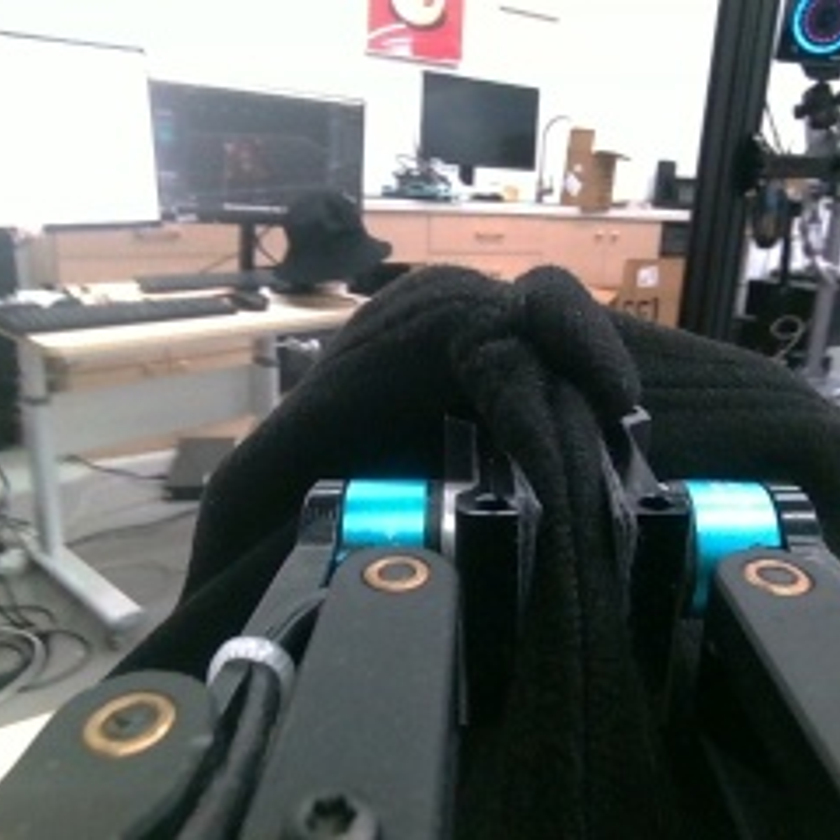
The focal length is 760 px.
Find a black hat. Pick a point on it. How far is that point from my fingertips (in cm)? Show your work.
Where the fingertips would meet: pixel (530, 470), depth ≈ 11.4 cm
Black hat: pixel (334, 253), depth ≈ 166.2 cm
Ahead = object depth - fingertip depth = 166.2 - 11.4 = 154.8 cm
Right of the fingertips ≈ -29.8 cm
Down from the fingertips ≈ -37.1 cm
Total distance = sqrt(ahead^2 + right^2 + down^2) = sqrt(154.8^2 + (-29.8)^2 + (-37.1)^2) = 161.9 cm
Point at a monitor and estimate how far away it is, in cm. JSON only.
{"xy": [477, 113], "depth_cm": 334.6}
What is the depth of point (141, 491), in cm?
224.2
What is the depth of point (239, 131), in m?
1.791
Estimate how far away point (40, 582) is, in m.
1.696
